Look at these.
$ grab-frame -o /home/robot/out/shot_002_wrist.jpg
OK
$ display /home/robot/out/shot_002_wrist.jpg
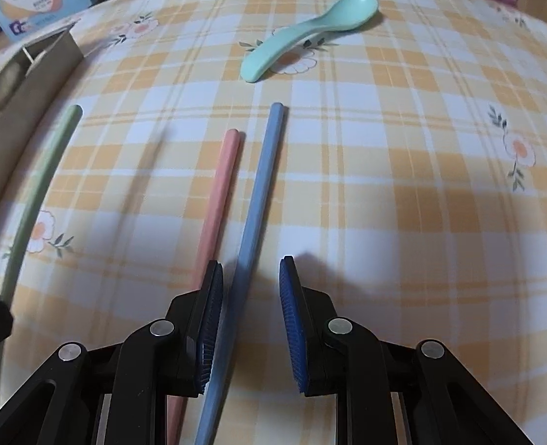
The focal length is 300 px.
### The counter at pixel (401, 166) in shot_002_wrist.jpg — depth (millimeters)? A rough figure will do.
151 mm

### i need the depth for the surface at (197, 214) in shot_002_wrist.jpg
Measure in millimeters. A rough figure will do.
148 mm

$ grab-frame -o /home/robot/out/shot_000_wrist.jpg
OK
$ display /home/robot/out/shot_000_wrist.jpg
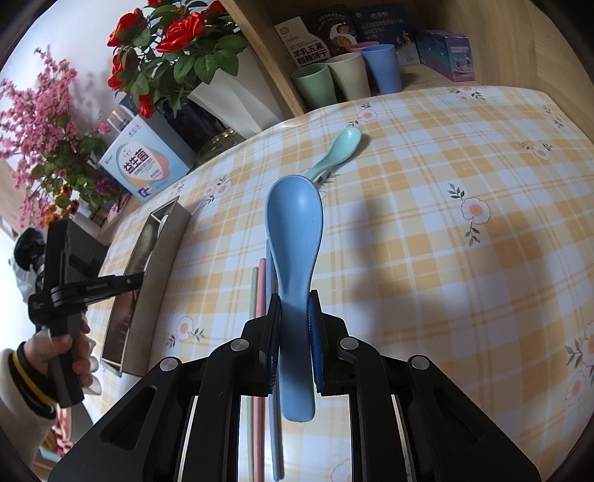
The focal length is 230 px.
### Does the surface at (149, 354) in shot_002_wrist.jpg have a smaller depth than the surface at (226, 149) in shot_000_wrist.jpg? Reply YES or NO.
YES

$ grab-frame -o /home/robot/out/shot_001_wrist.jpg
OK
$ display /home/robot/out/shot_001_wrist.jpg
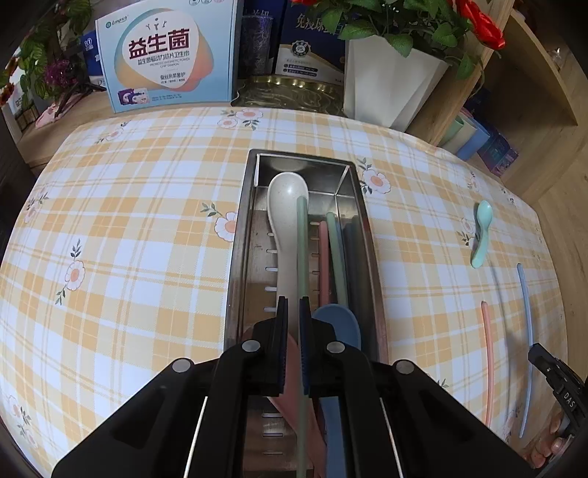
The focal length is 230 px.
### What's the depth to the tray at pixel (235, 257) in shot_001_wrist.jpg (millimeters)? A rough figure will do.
135 mm

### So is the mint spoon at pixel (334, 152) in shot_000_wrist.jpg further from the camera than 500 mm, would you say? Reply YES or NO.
NO

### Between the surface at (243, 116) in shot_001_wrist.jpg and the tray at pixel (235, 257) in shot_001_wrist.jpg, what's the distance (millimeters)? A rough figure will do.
240 mm

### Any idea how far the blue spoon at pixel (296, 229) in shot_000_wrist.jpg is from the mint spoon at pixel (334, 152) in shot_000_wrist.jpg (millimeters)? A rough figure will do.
172 mm

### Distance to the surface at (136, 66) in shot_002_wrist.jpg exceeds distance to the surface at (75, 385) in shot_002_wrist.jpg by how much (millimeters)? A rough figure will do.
157 mm

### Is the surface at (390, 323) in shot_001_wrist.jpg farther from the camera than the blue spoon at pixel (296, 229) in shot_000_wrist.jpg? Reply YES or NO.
YES

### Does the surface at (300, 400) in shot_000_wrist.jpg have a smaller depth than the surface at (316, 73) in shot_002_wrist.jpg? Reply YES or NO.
YES

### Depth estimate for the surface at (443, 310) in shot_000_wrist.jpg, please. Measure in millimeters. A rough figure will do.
132 mm

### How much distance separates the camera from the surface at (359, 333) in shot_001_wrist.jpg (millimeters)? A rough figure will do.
135 mm

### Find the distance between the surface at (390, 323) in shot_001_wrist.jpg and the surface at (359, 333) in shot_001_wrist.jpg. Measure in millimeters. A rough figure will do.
54 mm

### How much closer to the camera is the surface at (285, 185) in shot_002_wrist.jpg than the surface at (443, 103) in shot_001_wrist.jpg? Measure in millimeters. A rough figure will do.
107 mm

